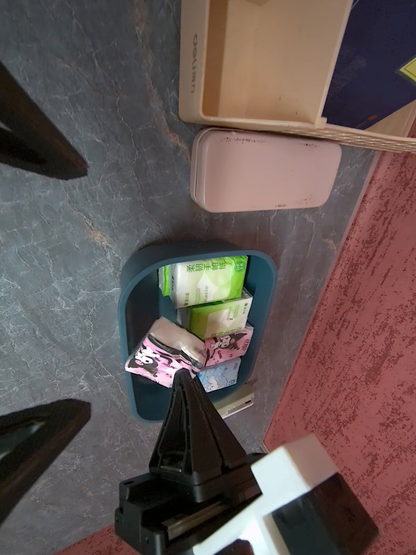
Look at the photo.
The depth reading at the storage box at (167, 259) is 19.8 cm.
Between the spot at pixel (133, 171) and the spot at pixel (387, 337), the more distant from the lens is the spot at pixel (387, 337).
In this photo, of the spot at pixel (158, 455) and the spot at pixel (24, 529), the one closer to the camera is the spot at pixel (158, 455).
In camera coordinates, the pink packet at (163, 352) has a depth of 19.5 cm.
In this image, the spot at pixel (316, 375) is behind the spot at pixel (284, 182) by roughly 27.3 cm.
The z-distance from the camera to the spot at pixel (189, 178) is 24.1 cm.
